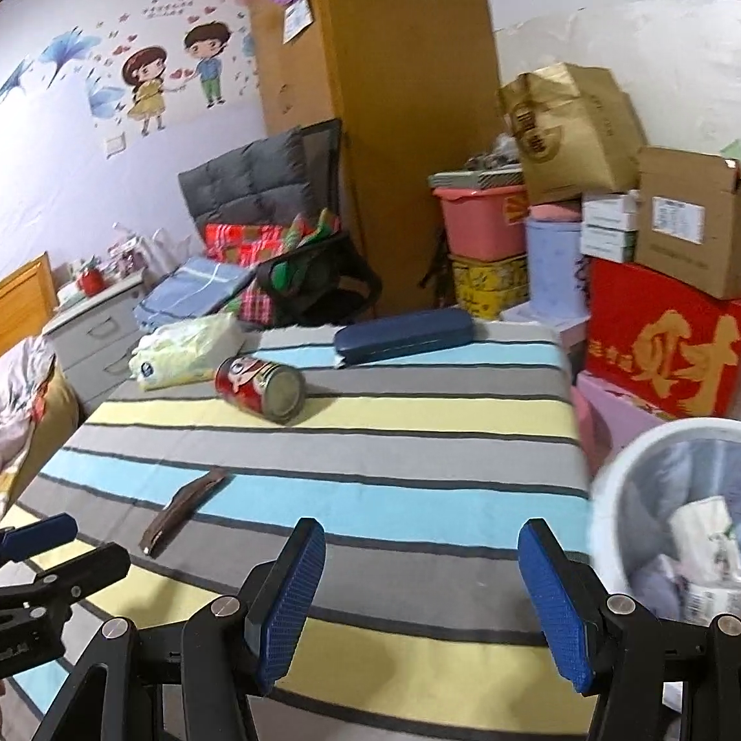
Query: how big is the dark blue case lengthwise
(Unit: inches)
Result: around 5.6 inches
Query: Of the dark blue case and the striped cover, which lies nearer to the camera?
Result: the striped cover
